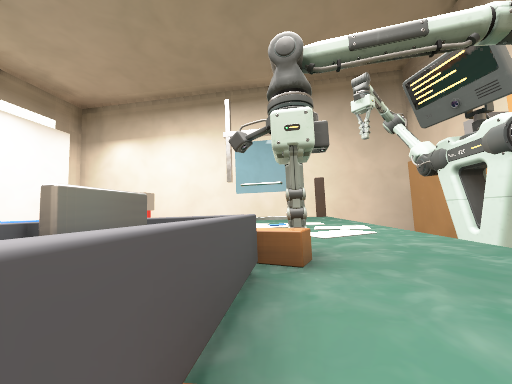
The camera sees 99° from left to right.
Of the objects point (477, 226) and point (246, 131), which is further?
point (246, 131)

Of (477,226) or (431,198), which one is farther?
(431,198)

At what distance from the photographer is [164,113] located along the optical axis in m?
3.032

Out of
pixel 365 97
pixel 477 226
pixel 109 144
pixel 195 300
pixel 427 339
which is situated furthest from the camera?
pixel 109 144

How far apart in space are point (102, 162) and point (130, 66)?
147.1 cm

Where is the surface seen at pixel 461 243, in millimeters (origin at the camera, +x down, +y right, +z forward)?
(73, 292, 309)

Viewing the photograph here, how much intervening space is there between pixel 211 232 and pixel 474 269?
9.19 inches

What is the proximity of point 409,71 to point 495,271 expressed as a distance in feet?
10.140

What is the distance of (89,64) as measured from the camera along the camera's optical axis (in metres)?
2.307

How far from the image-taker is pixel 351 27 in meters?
1.962

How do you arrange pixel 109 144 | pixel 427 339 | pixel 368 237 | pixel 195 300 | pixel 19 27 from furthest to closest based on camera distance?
pixel 109 144 → pixel 19 27 → pixel 368 237 → pixel 427 339 → pixel 195 300

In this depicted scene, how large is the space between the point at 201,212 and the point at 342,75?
2.461m

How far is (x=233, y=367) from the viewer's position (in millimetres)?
80

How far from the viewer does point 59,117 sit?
2913 mm

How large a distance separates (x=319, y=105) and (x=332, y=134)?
406 millimetres

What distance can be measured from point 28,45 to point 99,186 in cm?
167.7

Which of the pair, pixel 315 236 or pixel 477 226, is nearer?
pixel 315 236

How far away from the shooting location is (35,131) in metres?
2.382

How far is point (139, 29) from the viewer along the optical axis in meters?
1.897

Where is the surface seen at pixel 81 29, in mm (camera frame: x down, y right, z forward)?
(-1402, -1506, 1874)

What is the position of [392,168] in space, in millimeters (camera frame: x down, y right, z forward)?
(-273, 1586, 2524)

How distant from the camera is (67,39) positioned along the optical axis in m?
1.973

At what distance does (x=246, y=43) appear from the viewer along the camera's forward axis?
210.2 cm
